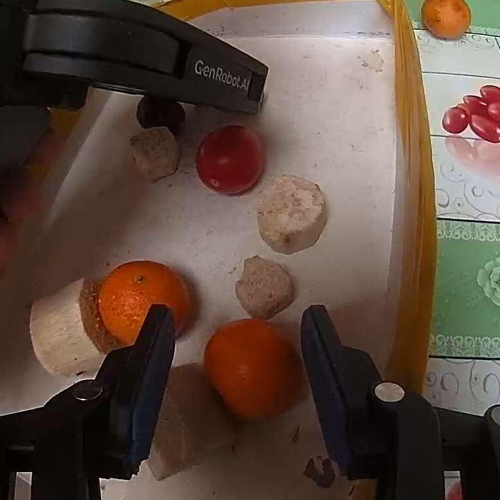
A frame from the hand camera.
width (the orange at x=252, y=366) = 28 millimeters
distance camera to the orange at x=252, y=366 = 113 millimeters
